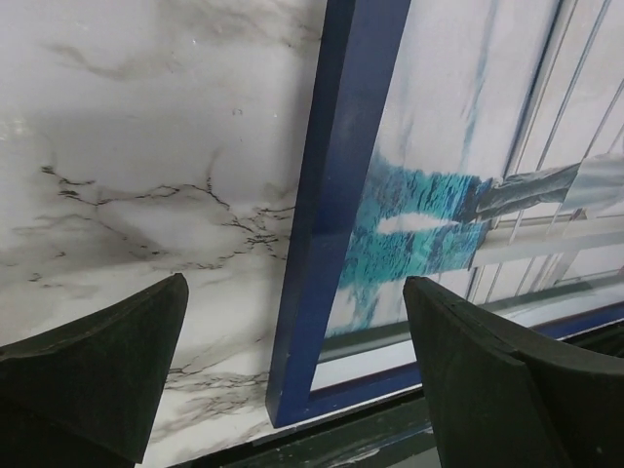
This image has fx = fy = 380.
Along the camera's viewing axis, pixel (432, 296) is 11.9 cm out.
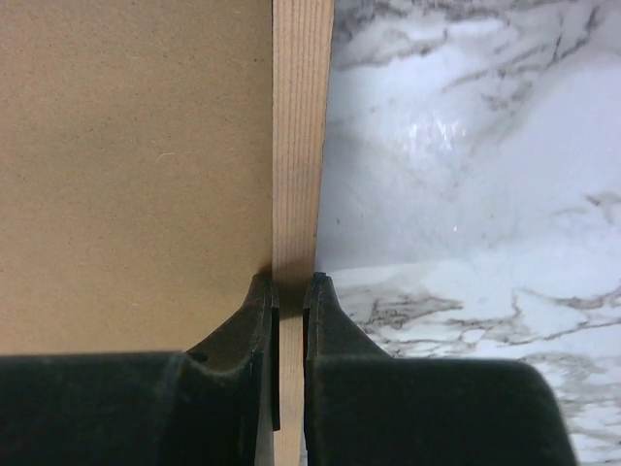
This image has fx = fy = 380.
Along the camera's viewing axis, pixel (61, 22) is 10.9 cm out.
